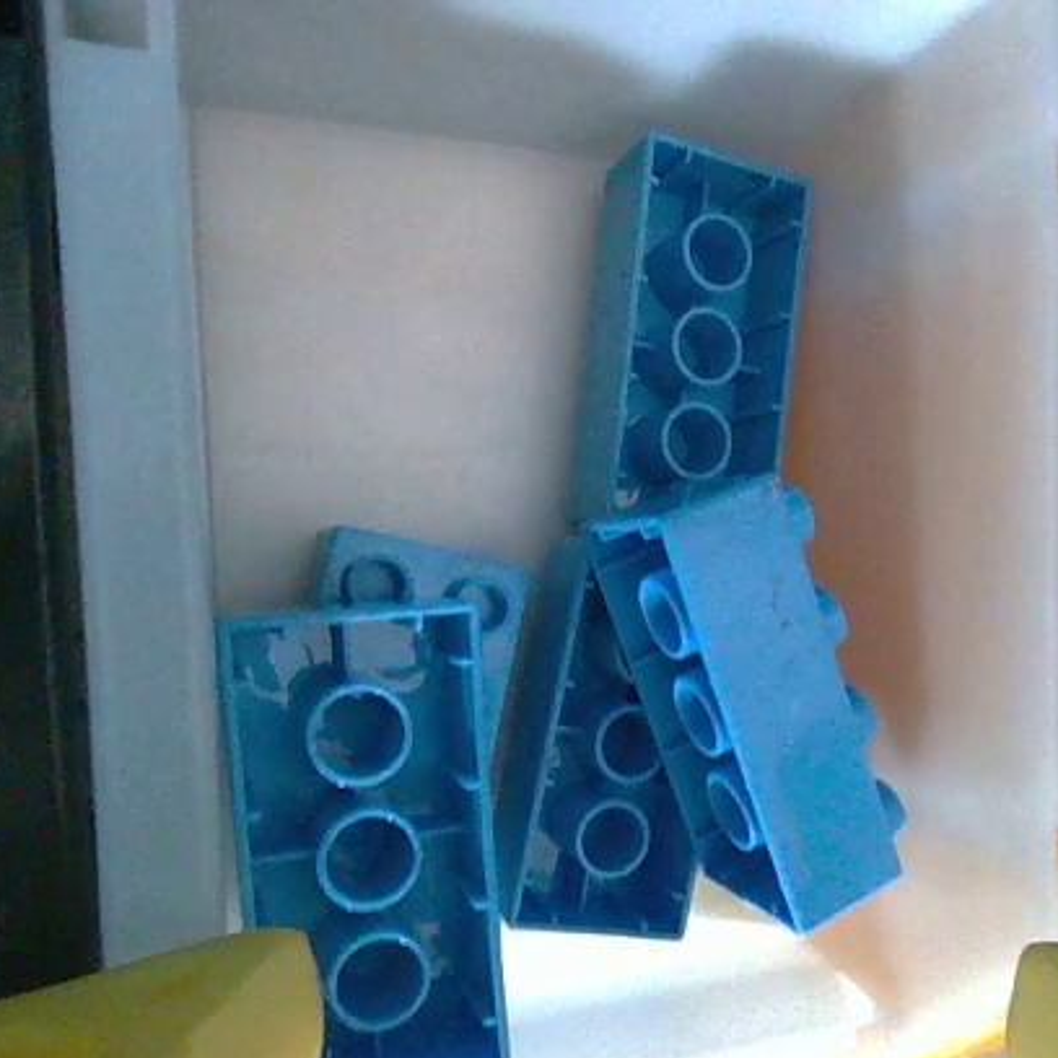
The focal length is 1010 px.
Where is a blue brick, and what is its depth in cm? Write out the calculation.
Position in the image: (727, 623)
Edge pixels: (692, 505), (821, 924)
Apparent span = √((821 - 692)² + (924 - 505)²) = 438 px
Actual span ≈ 6.1 cm
Distance from the camera = focal length × actual span / apparent span = 1010 × 6.1 / 438 = 14.1 cm
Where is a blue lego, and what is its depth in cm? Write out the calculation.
Position in the image: (685, 387)
Edge pixels: (593, 324), (792, 345)
Apparent span = √((792 - 593)² + (345 - 324)²) = 200 px
Actual span ≈ 3.3 cm
Distance from the camera = focal length × actual span / apparent span = 1010 × 3.3 / 200 = 16.7 cm
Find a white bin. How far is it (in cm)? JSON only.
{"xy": [328, 200], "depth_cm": 15.2}
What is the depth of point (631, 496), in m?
0.166
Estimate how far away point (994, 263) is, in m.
0.136
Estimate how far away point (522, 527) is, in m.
0.170
